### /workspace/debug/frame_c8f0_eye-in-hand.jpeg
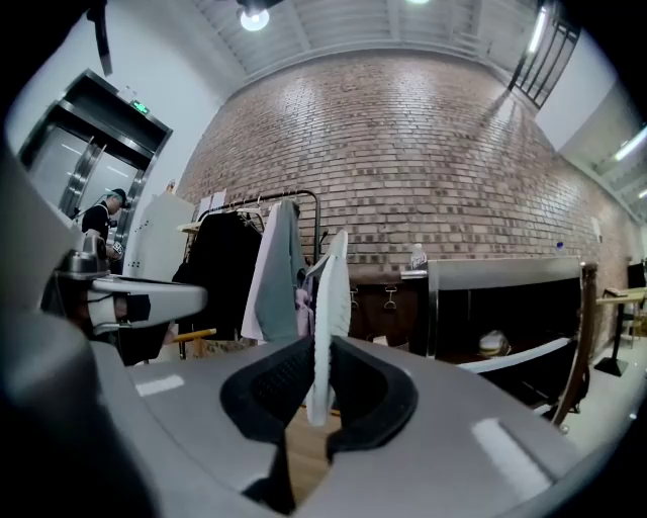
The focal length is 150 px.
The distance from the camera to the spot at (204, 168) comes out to 60.2 in.
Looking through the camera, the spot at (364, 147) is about 38.6 in away.
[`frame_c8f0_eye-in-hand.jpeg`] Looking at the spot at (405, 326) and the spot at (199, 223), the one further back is the spot at (199, 223).
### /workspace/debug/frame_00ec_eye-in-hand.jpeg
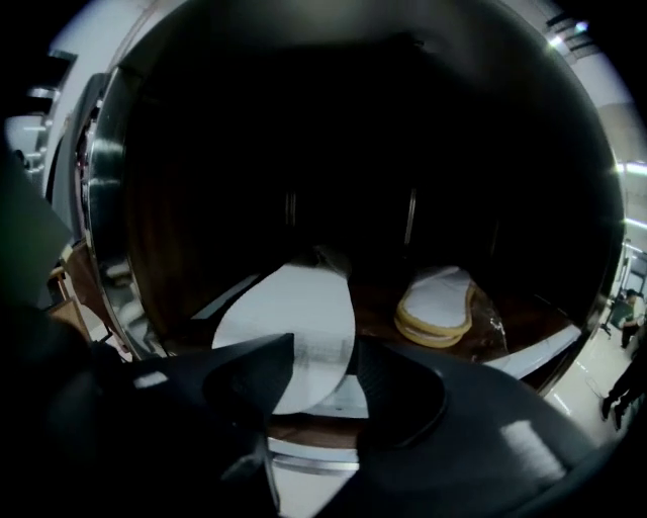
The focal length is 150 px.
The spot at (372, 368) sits 2.7 in from the camera.
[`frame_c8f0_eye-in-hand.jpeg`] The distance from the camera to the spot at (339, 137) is 41.4 in.
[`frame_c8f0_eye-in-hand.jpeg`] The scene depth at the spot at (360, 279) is 15.8 in.
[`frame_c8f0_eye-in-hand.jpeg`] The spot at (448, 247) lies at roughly 28.9 in from the camera.
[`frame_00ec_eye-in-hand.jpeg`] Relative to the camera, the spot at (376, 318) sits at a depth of 6.6 in.
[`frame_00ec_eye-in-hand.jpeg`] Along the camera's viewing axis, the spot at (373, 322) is 6.3 in out.
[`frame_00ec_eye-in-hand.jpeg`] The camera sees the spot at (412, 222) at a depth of 15.4 in.
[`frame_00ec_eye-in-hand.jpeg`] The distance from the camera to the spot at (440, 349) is 4.6 in.
